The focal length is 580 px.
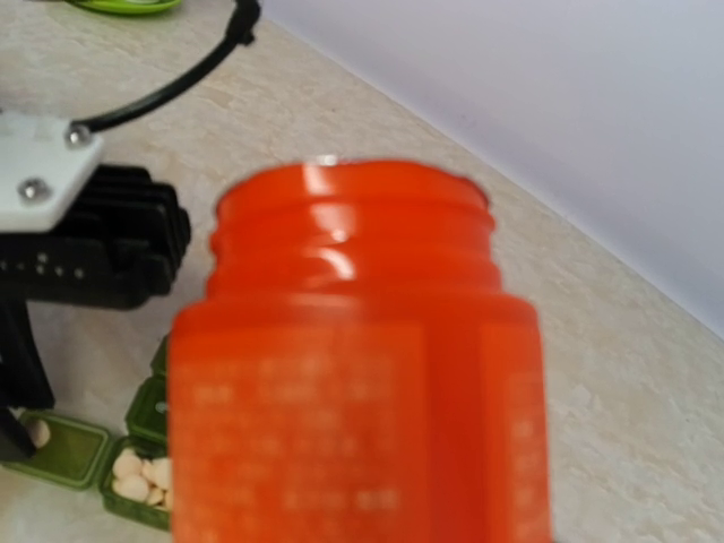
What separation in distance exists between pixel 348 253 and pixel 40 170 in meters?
0.099

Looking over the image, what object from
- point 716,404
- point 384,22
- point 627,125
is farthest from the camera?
point 384,22

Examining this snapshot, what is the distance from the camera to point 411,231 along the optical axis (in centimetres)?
6.5

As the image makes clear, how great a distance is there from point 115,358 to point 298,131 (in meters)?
0.279

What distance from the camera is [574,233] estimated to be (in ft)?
1.706

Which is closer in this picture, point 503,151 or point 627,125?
point 627,125

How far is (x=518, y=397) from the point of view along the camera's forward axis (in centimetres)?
6.3

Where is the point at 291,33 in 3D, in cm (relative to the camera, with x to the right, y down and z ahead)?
(-8.0, -29.4, 67.9)

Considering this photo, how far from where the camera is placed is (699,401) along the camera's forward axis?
15.69 inches

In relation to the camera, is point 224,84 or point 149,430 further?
point 224,84

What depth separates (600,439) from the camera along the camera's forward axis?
334mm

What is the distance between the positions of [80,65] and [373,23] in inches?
12.74

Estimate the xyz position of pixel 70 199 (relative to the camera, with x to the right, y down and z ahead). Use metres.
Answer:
(-0.065, -0.016, 0.124)

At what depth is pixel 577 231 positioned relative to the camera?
525 millimetres

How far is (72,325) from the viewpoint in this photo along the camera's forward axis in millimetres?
269

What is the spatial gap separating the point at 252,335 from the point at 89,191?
0.294ft

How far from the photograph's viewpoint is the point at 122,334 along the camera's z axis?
0.276 meters

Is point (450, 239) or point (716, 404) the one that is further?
point (716, 404)

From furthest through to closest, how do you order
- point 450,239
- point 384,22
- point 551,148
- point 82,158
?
1. point 384,22
2. point 551,148
3. point 82,158
4. point 450,239

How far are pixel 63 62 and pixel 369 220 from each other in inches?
19.20

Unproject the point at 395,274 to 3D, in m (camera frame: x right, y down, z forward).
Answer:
(0.004, 0.000, 0.063)

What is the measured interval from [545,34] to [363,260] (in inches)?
21.07

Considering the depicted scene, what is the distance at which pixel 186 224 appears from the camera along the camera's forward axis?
0.502 ft
